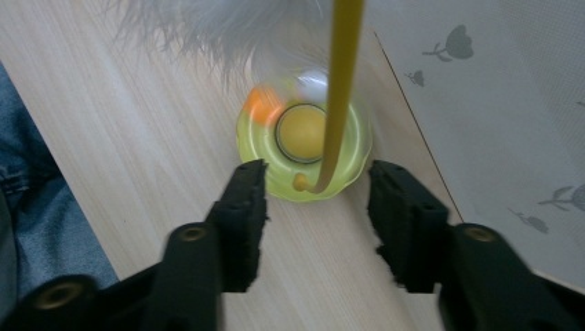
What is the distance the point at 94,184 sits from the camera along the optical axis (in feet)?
0.739

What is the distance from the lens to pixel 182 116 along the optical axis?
9.11 inches

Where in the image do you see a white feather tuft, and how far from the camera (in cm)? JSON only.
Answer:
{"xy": [221, 21], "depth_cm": 23.1}

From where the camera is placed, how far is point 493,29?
14.1 cm

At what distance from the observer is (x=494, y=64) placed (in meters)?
0.149

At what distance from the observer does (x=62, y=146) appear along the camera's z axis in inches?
8.81

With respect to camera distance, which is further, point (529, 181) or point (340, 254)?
point (340, 254)

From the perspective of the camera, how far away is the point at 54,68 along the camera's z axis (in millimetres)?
224

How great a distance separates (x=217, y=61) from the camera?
0.234 m

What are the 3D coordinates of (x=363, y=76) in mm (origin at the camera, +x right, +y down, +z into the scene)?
(58, -72, 243)

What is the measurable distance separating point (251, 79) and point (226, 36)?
38 millimetres

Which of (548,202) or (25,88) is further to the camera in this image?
(25,88)

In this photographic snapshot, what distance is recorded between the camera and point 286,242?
0.779 feet

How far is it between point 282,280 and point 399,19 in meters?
0.209

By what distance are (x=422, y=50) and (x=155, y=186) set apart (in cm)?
21.3

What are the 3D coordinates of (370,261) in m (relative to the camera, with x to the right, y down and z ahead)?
(0.064, 0.078, 0.243)

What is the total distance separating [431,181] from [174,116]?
21.3 centimetres

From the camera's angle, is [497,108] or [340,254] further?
[340,254]

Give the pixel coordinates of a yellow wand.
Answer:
[341,83]
